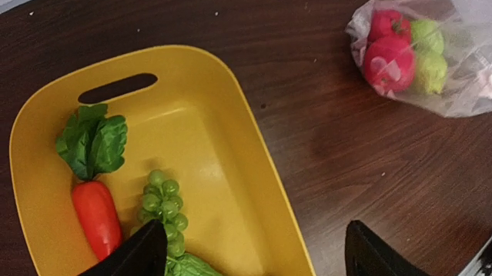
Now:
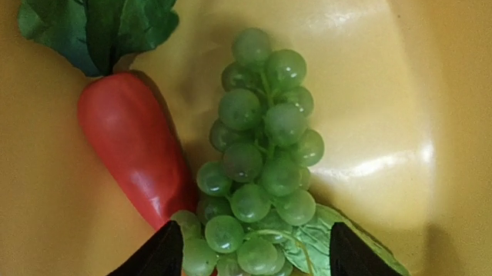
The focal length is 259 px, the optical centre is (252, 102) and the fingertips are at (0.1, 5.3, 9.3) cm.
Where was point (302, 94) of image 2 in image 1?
[177, 199]
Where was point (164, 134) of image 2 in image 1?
[114, 212]
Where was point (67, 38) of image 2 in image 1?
[73, 158]
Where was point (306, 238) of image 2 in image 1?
[183, 266]
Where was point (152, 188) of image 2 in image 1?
[106, 237]
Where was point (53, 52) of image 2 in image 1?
[63, 163]
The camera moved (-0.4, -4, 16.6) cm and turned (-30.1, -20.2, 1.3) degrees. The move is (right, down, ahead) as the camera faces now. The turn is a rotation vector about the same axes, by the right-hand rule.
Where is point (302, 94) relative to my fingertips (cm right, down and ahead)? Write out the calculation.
Same point in image 1: (177, 199)
Lens distortion: too large to triangulate
Estimated depth ~ 11.6 cm
Right of the camera = (x - centre x) * depth / focal length = (302 - 252) * 11.6 / 259 = 2.2 cm
Down from the camera = (y - centre y) * depth / focal length = (94 - 102) * 11.6 / 259 = -0.4 cm
From the fingertips = (right, down, depth) - fingertips = (2.2, -0.4, 11.6) - (0.1, 5.3, 9.3) = (2.1, -5.7, 2.3) cm
Between the fingers? no
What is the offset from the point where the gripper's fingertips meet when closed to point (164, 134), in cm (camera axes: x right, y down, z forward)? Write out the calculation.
Same point in image 1: (114, 212)
Lens distortion: too large to triangulate
Estimated depth ~ 12.9 cm
Right of the camera ~ -4.6 cm
Down from the camera ~ 1.6 cm
From the fingertips = (right, down, depth) - fingertips = (-4.6, 1.6, 12.9) - (0.1, 5.3, 9.3) = (-4.7, -3.7, 3.6) cm
Between the fingers? no
